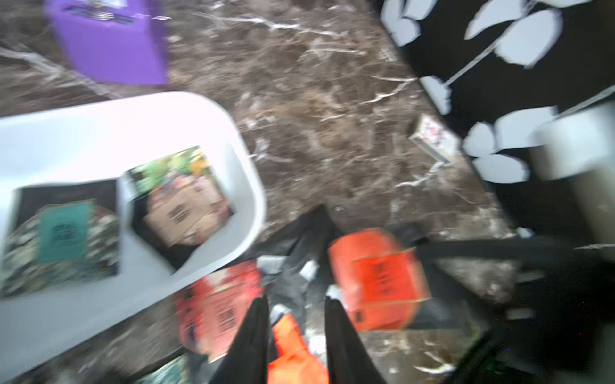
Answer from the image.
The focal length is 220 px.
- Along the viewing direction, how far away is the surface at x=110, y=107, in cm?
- 18.9 cm.
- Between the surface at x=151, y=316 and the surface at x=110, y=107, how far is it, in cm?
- 18.0 cm.
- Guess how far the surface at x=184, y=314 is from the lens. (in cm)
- 19.6 cm.
